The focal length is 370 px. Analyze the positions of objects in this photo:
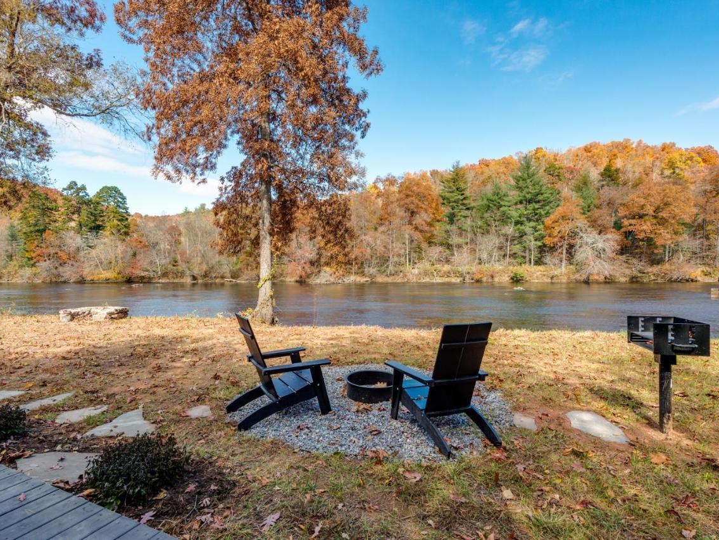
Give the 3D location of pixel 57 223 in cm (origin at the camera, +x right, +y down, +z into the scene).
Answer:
(-3374, -519, 4033)

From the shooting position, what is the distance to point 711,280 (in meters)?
32.0

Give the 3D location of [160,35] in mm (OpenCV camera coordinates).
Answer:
(-4742, -5560, 8665)

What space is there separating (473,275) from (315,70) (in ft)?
105

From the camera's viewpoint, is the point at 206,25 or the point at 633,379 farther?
the point at 206,25

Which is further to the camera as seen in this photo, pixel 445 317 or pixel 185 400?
pixel 445 317

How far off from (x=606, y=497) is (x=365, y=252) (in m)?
36.1

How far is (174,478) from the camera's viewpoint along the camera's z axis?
8.06ft

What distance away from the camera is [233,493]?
2399mm

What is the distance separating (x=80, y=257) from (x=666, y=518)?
4898 centimetres

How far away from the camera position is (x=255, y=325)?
9.69 metres

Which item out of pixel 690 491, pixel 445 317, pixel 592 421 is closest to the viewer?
pixel 690 491

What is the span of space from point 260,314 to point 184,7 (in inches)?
300

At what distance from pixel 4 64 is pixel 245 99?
266 inches

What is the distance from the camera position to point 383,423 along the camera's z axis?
3.51 meters

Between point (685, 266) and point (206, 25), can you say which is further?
point (685, 266)

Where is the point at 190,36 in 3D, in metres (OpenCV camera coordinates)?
(-4.23, -5.81, 9.10)

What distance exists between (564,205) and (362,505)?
132ft

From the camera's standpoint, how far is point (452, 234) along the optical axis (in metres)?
41.6

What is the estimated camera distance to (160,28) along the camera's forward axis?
338 inches

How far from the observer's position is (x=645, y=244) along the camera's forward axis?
36284mm

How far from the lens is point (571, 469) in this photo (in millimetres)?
2815

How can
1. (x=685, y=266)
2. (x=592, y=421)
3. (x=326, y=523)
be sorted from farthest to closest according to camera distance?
1. (x=685, y=266)
2. (x=592, y=421)
3. (x=326, y=523)
